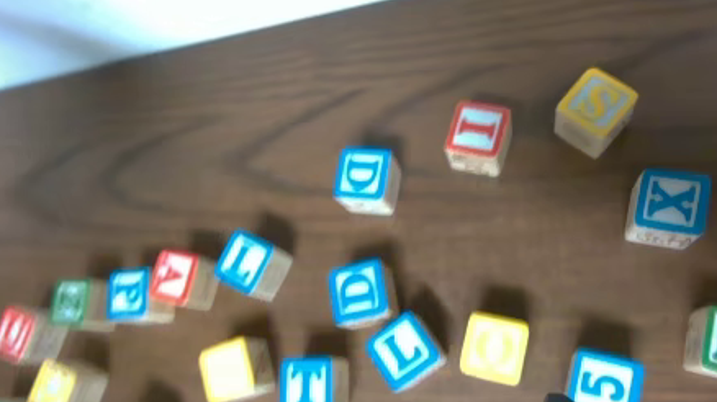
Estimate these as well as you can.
<question>the move from the yellow-faced wooden cube at (595, 110) to the yellow cube at (496, 334) in camera left/right, up/down, forward/back?
a. right by 0.05 m; down by 0.12 m; back by 0.01 m b. left by 0.05 m; down by 0.12 m; back by 0.01 m c. right by 0.05 m; up by 0.12 m; back by 0.01 m d. left by 0.05 m; up by 0.12 m; back by 0.01 m</question>
<answer>b.</answer>
<question>Hey, can you tell me if the yellow cube at (496, 334) is narrower than 0.02 m?
a. No b. Yes</question>
<answer>a.</answer>
<question>Compared with 0.02 m, is the yellow-faced wooden cube at (595, 110) narrower?
a. No b. Yes</question>
<answer>a.</answer>
